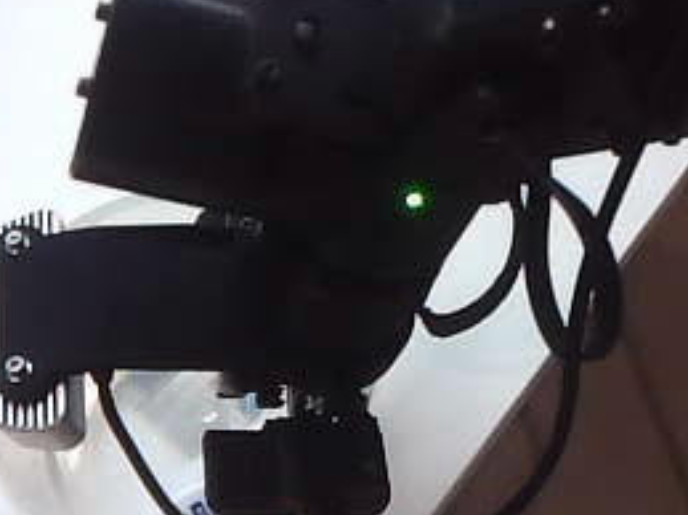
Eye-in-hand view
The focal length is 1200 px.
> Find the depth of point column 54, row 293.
In this image, the depth of point column 54, row 293 is roughly 37.9 cm.
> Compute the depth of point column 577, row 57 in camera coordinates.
Point column 577, row 57 is at a depth of 25.9 cm.
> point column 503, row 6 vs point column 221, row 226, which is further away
Of point column 503, row 6 and point column 221, row 226, the camera is farther from point column 221, row 226.
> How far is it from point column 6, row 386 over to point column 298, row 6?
As the crow flies, point column 6, row 386 to point column 298, row 6 is 15.5 cm.
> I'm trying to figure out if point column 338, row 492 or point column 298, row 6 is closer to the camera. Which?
In this photo, of point column 338, row 492 and point column 298, row 6, the one closer to the camera is point column 298, row 6.
